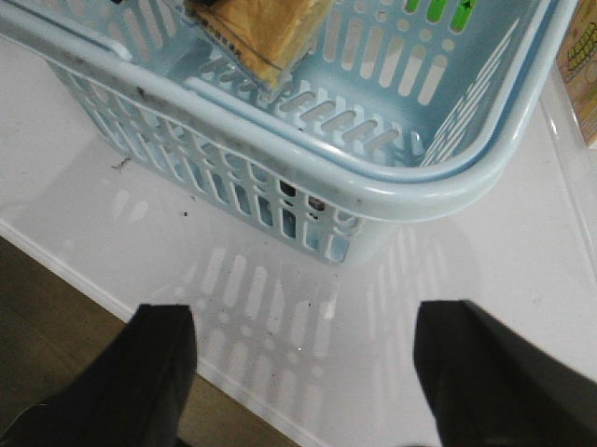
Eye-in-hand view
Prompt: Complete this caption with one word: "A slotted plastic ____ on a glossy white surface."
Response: basket

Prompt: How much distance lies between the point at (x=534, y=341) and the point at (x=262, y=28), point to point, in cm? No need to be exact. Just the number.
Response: 30

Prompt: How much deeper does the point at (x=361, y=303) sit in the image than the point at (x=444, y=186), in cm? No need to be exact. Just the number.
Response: 17

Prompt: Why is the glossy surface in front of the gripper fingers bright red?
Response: It isn't red; it's white.

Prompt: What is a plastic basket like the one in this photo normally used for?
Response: Holding and organizing small items

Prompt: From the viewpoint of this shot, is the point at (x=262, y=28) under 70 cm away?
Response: yes

